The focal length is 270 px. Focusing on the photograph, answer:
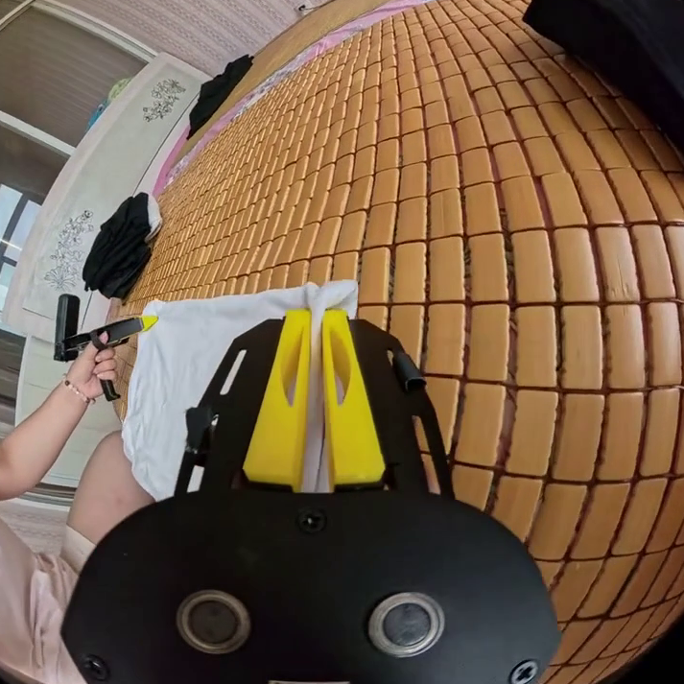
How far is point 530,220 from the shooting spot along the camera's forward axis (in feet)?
0.371

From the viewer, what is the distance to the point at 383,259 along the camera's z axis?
161 mm

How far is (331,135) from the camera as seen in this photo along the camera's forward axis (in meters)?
0.230

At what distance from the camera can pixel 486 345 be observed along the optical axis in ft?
0.390

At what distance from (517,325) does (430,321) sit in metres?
0.044

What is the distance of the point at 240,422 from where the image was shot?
70 mm

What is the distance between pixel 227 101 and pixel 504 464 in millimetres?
1299

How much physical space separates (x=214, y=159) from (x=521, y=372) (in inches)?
26.94

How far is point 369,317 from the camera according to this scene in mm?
159

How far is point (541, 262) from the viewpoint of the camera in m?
0.108

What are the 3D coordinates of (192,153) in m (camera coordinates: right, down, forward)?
(-0.551, -0.693, 0.738)

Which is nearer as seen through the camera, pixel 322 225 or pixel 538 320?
pixel 538 320

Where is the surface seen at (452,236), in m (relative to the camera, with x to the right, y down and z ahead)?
(0.064, -0.058, 0.139)

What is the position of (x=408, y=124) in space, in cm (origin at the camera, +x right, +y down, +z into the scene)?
(6.1, -17.7, 17.4)

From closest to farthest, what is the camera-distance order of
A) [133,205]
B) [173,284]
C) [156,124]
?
[173,284]
[133,205]
[156,124]

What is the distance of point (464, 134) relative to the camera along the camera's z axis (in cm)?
14.4

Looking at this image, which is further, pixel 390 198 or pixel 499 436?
pixel 390 198

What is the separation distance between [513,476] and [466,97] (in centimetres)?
25.6

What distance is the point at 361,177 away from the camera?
19.1 cm

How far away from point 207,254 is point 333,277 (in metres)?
0.255

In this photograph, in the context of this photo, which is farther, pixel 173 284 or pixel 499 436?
pixel 173 284

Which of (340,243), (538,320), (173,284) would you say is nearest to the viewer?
(538,320)

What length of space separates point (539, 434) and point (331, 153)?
0.273 metres
